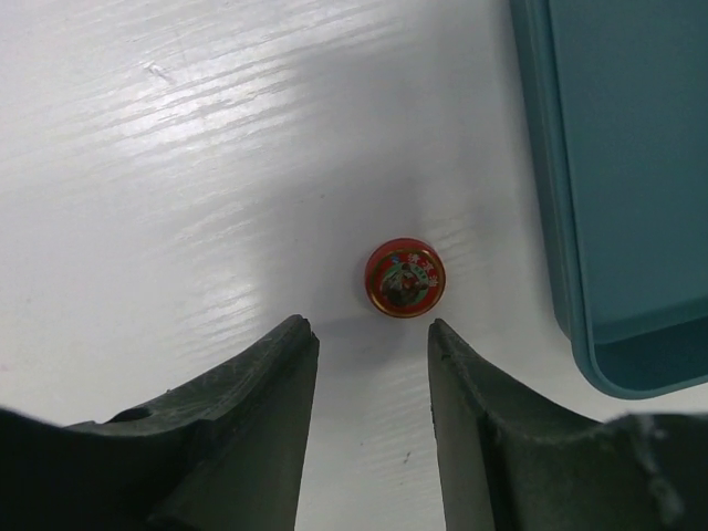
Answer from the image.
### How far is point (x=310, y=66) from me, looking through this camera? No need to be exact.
14 cm

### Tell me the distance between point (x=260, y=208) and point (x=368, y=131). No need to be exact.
4 cm

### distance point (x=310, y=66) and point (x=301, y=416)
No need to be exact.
10 cm

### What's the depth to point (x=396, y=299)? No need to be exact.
16 cm

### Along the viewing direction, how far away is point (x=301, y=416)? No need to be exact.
13 cm

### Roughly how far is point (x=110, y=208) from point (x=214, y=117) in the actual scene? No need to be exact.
4 cm

